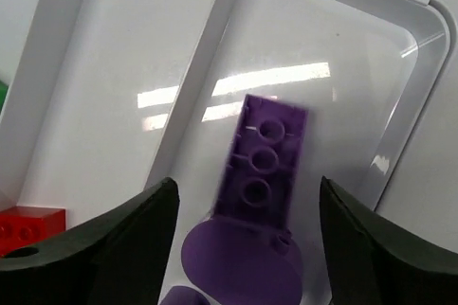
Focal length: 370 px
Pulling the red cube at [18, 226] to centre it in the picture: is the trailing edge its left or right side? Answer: Left.
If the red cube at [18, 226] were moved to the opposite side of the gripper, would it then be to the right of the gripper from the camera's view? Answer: Yes.
